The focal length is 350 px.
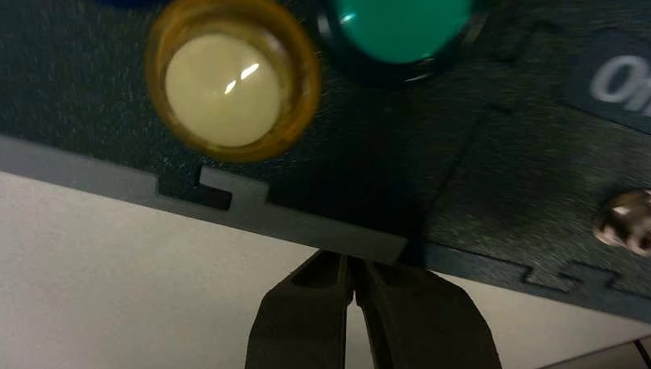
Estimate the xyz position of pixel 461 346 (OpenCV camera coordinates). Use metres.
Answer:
(0.027, 0.032, 0.069)

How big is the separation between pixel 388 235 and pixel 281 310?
1.44 inches

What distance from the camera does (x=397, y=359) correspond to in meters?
0.07

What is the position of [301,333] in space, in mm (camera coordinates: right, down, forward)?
(-5, 30, 71)

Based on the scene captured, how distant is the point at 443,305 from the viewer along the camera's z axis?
0.08 m

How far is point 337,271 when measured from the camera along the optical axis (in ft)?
0.32

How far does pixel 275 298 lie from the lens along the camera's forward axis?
3.23 inches

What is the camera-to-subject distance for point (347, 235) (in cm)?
9.7

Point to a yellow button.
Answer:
(221, 90)

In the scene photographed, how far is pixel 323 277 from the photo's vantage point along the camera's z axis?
95 mm

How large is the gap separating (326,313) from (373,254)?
0.03 metres

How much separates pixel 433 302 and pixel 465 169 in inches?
1.29

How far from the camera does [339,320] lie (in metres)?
0.07

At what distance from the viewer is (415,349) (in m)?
0.07
